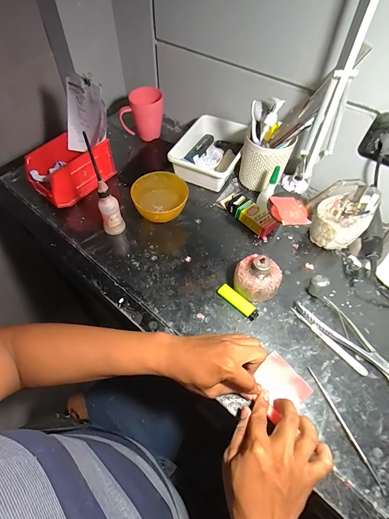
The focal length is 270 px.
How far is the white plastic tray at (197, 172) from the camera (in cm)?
64.5
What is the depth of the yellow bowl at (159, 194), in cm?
56.7
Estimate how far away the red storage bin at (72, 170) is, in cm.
61.1
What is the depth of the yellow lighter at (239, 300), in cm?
47.5
